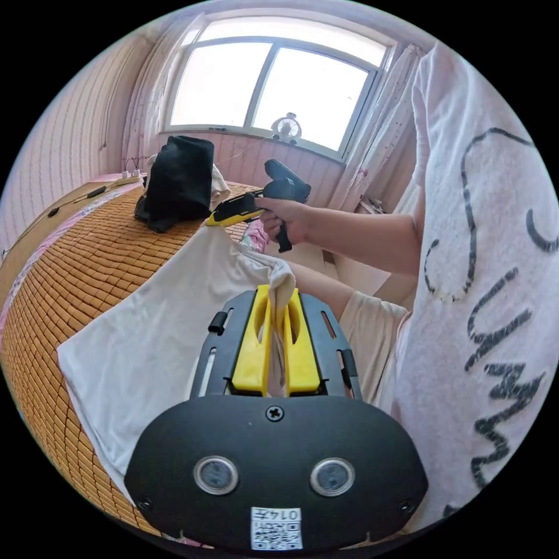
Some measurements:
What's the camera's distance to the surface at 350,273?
1288 mm
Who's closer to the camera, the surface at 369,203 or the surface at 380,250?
The surface at 380,250
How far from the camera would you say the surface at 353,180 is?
1183 mm
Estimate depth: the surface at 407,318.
206 mm
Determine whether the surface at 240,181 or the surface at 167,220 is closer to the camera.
The surface at 167,220
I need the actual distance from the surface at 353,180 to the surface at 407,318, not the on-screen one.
1440 mm
